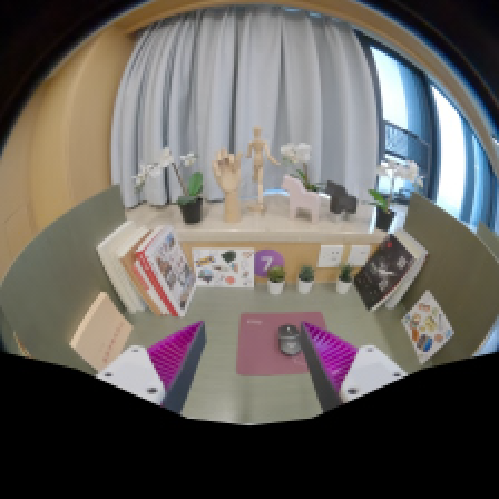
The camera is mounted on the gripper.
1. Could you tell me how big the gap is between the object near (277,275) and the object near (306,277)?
Roughly 50 millimeters
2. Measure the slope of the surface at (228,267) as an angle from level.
Roughly 81°
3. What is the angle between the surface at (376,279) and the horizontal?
Roughly 64°
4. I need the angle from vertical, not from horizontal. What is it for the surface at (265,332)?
Roughly 89°
